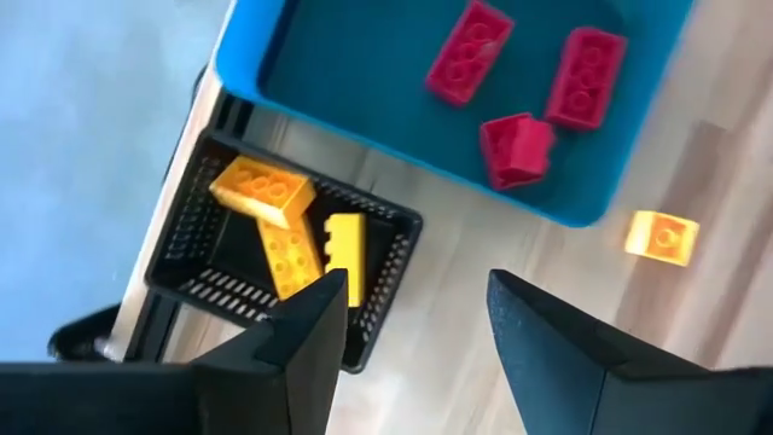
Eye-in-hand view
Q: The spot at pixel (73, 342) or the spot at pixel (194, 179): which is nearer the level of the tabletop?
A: spot at pixel (73, 342)
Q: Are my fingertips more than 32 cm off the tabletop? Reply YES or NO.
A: NO
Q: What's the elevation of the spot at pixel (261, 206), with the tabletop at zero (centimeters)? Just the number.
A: 4.2
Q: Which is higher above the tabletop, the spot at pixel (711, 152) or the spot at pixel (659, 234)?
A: spot at pixel (659, 234)
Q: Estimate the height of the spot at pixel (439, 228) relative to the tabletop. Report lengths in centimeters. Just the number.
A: 0.0
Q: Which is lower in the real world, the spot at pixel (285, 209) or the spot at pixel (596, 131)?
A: spot at pixel (596, 131)
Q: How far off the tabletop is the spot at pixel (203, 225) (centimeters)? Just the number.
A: 2.2
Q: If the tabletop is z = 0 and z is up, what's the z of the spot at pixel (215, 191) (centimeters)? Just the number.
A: 2.9
